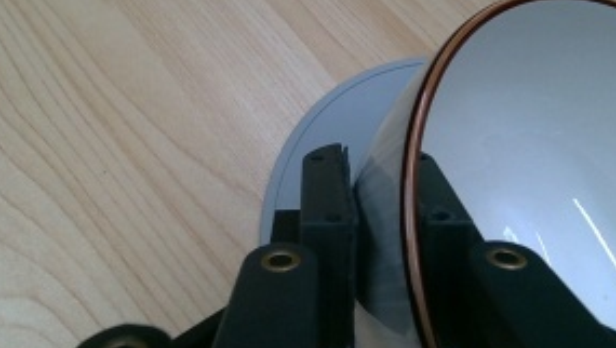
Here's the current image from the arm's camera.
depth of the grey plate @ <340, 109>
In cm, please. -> 18.0 cm or so.
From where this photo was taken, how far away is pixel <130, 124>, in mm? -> Pixel <130, 124> sits about 171 mm away.
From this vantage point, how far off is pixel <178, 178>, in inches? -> Estimated at 6.5 in.
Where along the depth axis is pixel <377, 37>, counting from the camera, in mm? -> About 205 mm from the camera.
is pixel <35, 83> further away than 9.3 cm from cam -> yes
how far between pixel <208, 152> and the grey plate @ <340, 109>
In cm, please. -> Around 5.2 cm.
